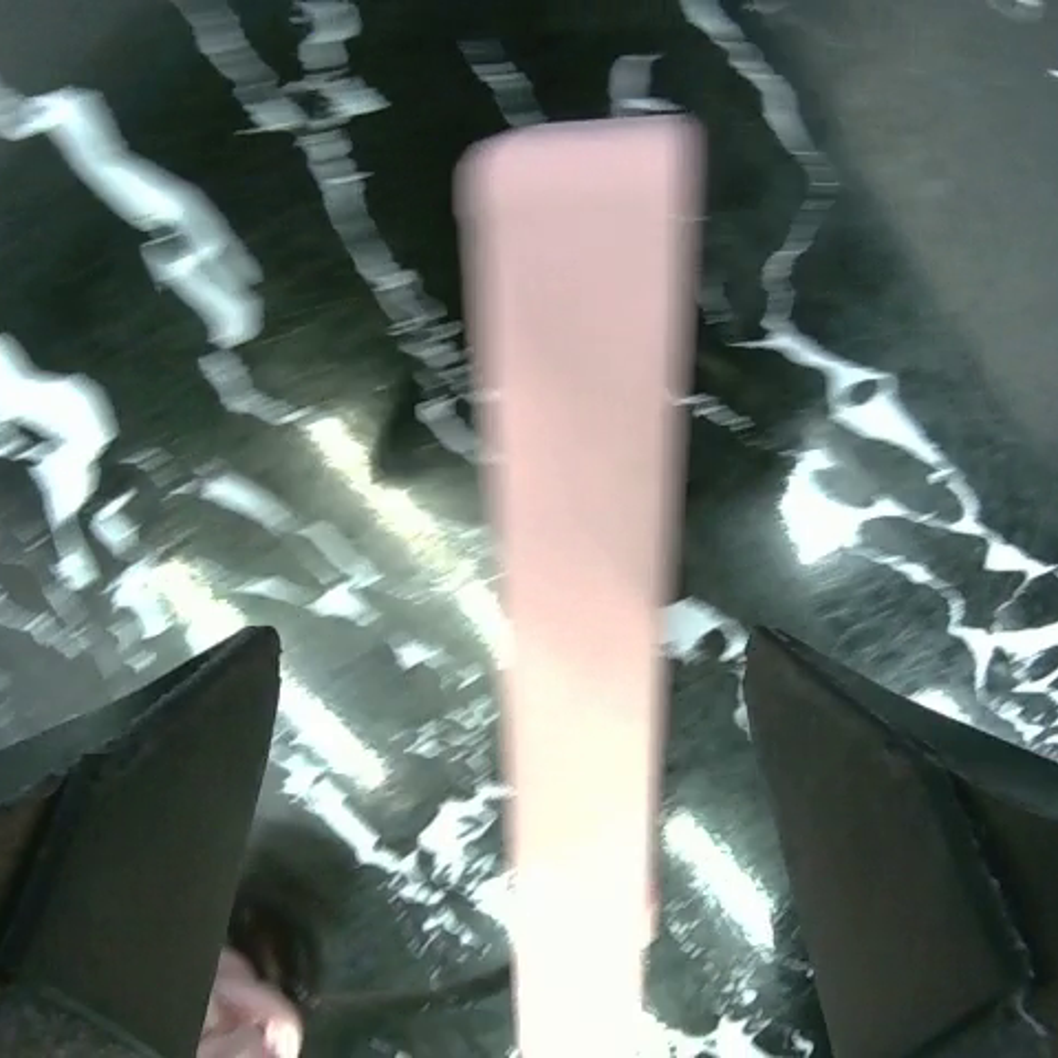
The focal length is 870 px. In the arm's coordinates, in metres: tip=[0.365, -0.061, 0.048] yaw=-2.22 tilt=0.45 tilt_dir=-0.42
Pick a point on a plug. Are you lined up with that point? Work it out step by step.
Plug: at (583, 549)
Going straight down, the gripper lands at: (507, 650)
Offset right in the picture ≈ 0.013 m
Offset up in the picture ≈ 0.022 m
Picture right, in the arm's axes = (cos(yaw), sin(yaw)) = (cos(-2.22), sin(-2.22)) = (-0.605, -0.797)
Picture up, in the arm's axes = (-sin(yaw), cos(yaw)) = (0.797, -0.605)
Move = offset right · picture right + offset up · picture up = 0.013 · (-0.605, -0.797) + 0.022 · (0.797, -0.605) = (0.010, -0.024) m
Goal = tip + move = (0.365, -0.061) + (0.010, -0.024) = (0.375, -0.085) m
Distance to move = √(0.010² + (-0.024)²) = 0.026 m
Lined up (within 0.02 m)? 0.026 ≥ 0.02, so no
